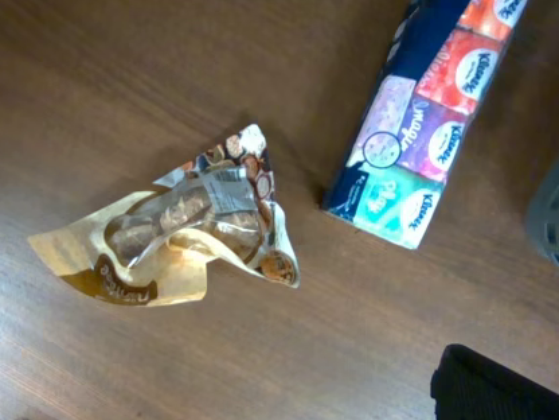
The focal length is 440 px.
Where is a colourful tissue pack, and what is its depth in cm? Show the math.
Pixel: (464, 11)
Edge pixels: (381, 72), (475, 114)
Size in the image = √((475 − 381)² + (114 − 72)²) = 103 px
Actual size ≈ 7.4 cm
Depth = focal length × actual size / size in the image = 440 × 7.4 / 103 = 31.6 cm
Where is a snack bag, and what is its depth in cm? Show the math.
Pixel: (132, 253)
Edge pixels: (93, 297), (277, 204)
Size in the image = √((277 − 93)² + (297 − 204)²) = 206 px
Actual size ≈ 16.2 cm
Depth = focal length × actual size / size in the image = 440 × 16.2 / 206 = 34.6 cm
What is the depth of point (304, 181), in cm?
38.3
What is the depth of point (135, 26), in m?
0.384
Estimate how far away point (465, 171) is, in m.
0.373
